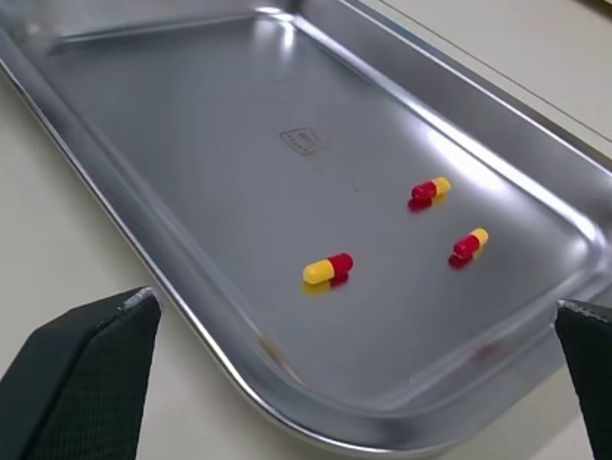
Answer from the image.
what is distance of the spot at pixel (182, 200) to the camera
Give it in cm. Maybe 23.3 centimetres.
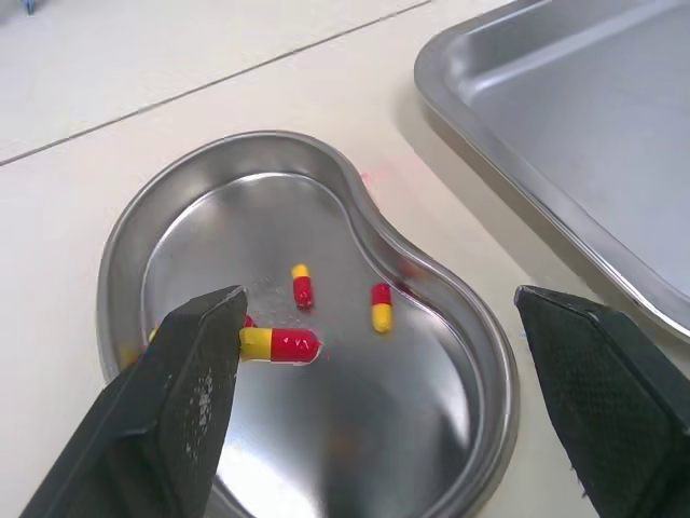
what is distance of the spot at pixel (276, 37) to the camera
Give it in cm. Maybe 28.5 centimetres.
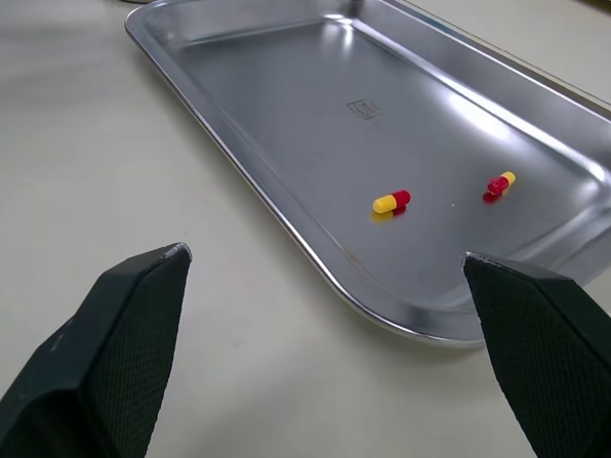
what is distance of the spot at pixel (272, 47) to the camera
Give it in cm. Maybe 30.1 centimetres.
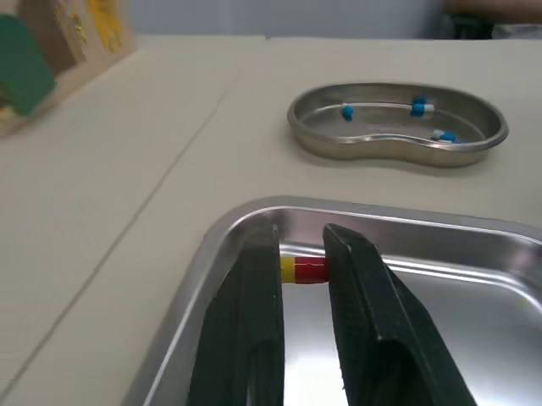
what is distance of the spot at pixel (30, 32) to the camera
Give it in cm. Maybe 33.9 centimetres.
